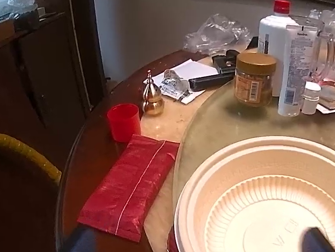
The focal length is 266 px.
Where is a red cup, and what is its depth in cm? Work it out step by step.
Pixel: (123, 121)
Opposite edges: (108, 126), (140, 121)
Apparent size = sqrt((140 - 108)**2 + (126 - 121)**2) = 32 px
Physical size ~ 5.3 cm
Distance from the camera = focal length * physical size / apparent size = 266 * 5.3 / 32 = 44.1 cm
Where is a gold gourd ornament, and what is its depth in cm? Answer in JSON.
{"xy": [153, 95], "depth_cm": 46.1}
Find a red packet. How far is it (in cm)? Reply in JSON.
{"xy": [132, 186], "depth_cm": 32.5}
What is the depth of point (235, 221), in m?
0.209
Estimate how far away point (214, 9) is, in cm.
144.7
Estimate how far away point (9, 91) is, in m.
0.845
